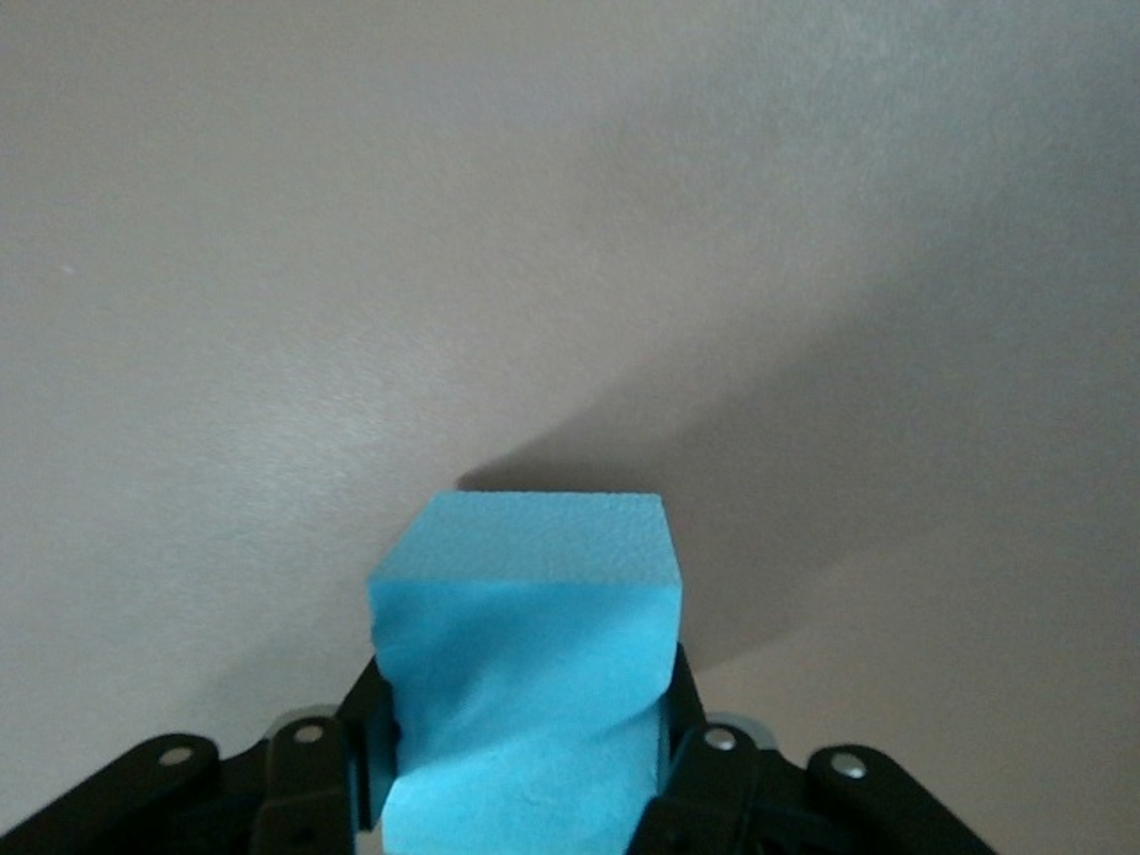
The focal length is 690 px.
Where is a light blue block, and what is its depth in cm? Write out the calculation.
Location: (528, 606)
Edge pixels: (385, 674), (670, 674)
Size in the image = 670 − 385 = 285 px
Physical size ≈ 5.6 cm
Distance = focal length × physical size / size in the image = 690 × 5.6 / 285 = 13.6 cm
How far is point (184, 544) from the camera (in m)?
0.200
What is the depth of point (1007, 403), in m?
0.175
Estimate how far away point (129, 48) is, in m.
0.172
